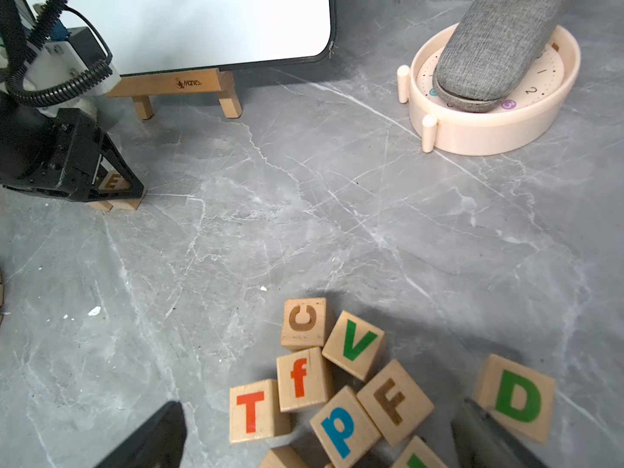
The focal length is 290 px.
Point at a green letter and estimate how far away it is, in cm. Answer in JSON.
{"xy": [511, 379], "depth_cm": 15.0}
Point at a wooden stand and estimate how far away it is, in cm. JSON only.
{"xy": [196, 81], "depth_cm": 32.5}
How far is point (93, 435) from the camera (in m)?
0.228
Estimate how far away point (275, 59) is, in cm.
29.5
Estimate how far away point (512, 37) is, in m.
0.202
